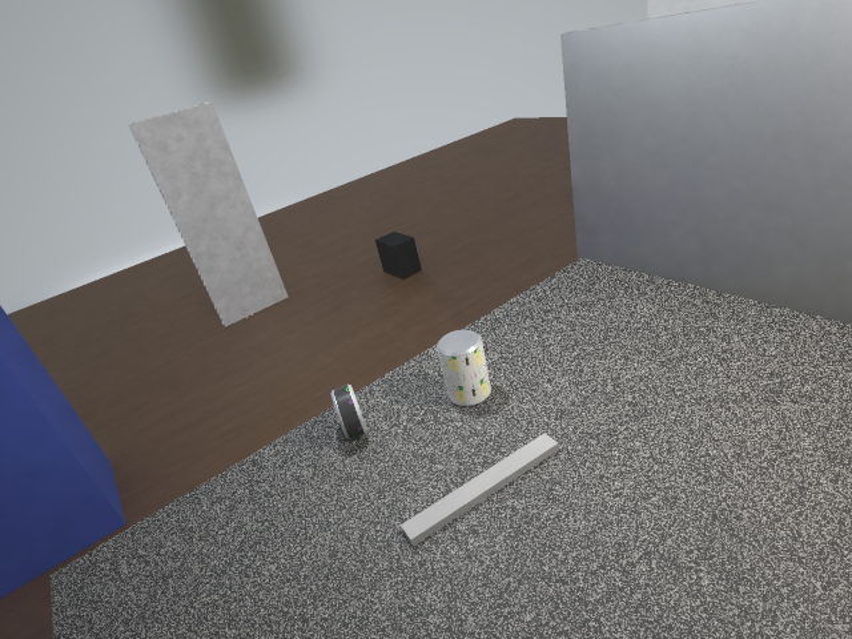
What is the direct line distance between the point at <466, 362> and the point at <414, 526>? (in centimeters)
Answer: 26 centimetres.
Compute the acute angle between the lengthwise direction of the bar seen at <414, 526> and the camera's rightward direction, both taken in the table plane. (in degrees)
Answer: 31°.
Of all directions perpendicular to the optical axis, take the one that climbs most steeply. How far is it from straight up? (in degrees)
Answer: 29°.
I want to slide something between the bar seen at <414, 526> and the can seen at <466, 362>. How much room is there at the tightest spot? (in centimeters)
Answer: 13 centimetres.
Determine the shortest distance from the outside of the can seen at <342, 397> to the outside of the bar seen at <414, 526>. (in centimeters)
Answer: 19 centimetres.
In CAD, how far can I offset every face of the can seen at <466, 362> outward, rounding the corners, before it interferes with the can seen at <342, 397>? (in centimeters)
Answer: 15 centimetres.
